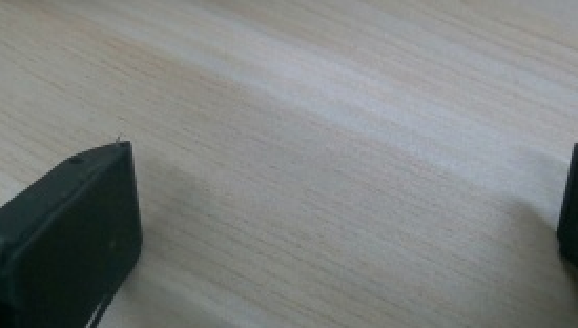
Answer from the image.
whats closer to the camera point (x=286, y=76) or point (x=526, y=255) point (x=526, y=255)
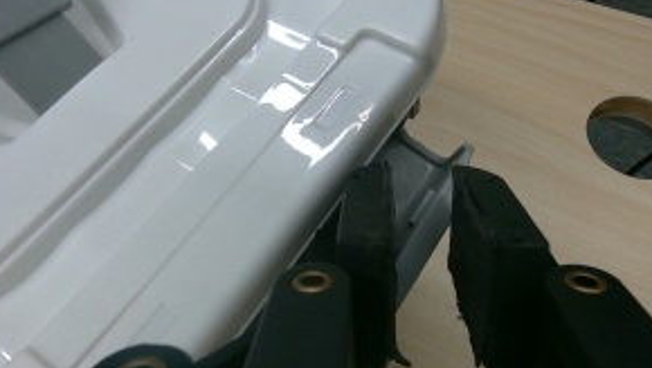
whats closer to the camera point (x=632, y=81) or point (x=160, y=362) point (x=160, y=362)
